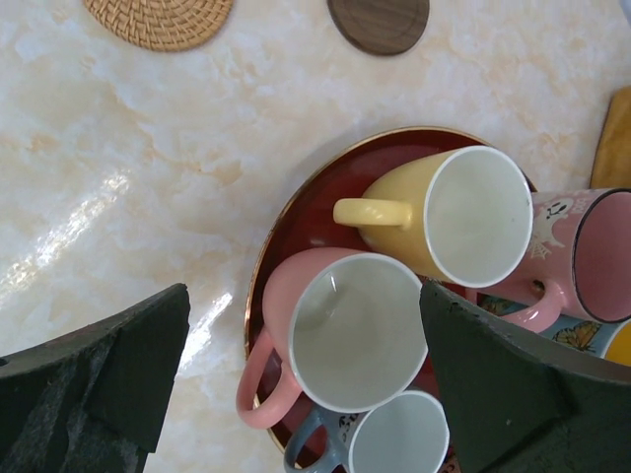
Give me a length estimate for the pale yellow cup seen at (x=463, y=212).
Looks like 0.106 m.
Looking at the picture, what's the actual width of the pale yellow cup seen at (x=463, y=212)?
Around 0.074 m, I'd say.
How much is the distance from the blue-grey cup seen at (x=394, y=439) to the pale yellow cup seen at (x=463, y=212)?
My estimate is 0.158 m.
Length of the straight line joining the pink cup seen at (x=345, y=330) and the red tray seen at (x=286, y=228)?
They're about 0.082 m apart.
